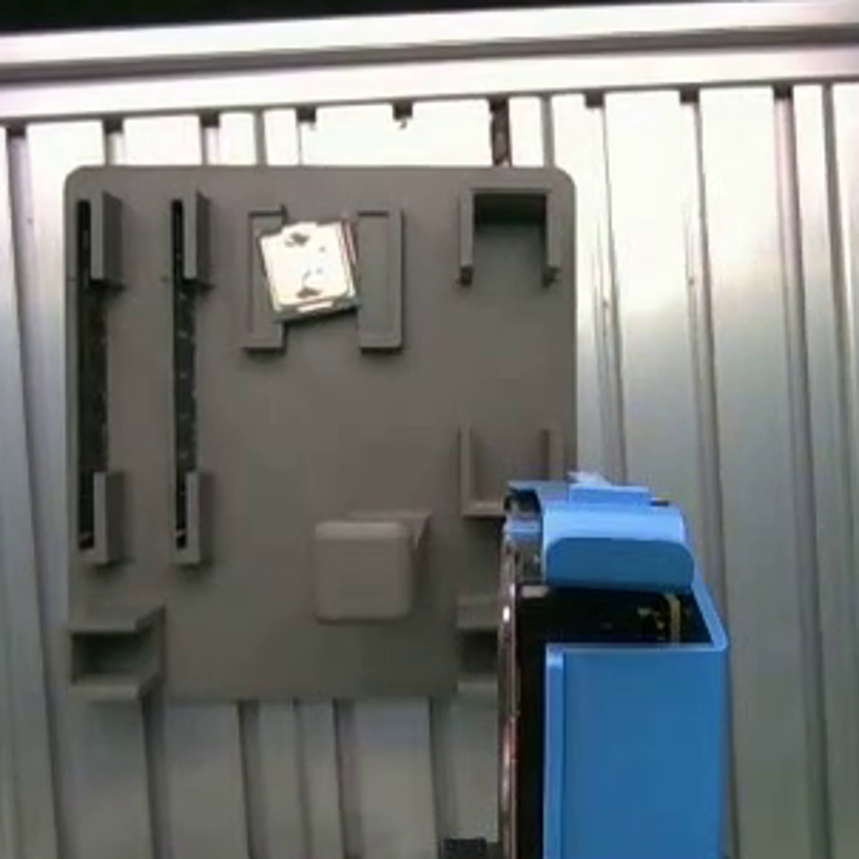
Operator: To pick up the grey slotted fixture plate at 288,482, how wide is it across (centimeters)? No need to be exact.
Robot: About 20 cm.
